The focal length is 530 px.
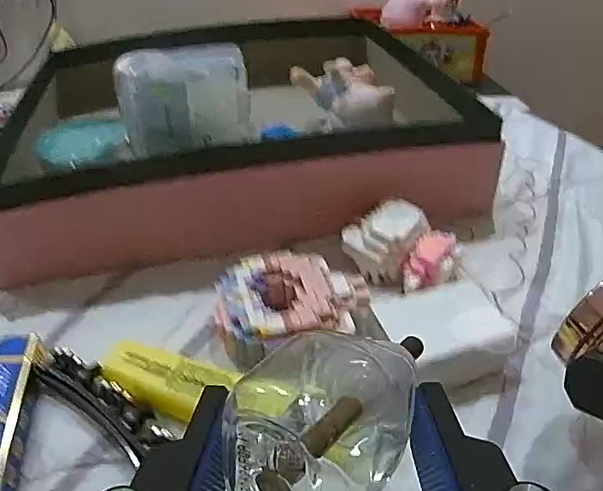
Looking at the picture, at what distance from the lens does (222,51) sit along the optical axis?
246mm

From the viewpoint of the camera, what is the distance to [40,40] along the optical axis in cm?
119.6

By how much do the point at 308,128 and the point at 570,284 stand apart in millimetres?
210

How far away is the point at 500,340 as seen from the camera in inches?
7.57

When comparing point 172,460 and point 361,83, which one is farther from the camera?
point 361,83

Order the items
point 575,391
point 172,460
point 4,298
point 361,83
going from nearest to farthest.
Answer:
1. point 172,460
2. point 575,391
3. point 4,298
4. point 361,83

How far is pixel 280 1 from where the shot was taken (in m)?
1.29

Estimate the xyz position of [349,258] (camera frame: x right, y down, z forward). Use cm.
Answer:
(2.4, 0.7, 26.1)

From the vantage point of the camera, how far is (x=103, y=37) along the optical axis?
1.25 meters

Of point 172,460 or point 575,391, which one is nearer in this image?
point 172,460

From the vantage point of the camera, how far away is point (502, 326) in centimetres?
19.6

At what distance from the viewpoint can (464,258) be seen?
0.852 feet

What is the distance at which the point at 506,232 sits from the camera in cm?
27.6

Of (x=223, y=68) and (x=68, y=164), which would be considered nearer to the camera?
(x=223, y=68)

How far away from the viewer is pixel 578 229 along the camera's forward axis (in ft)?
0.90

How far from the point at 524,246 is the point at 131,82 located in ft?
0.71

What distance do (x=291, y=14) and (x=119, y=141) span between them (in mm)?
1175

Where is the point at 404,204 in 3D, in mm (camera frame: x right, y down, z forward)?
(50, -20, 254)

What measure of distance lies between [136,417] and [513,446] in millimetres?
138

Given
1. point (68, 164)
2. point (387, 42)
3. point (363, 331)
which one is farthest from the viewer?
point (387, 42)

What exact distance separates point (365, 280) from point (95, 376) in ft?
0.43

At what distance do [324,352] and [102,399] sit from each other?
0.10 metres

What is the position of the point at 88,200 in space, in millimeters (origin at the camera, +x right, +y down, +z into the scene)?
(-99, -21, 231)
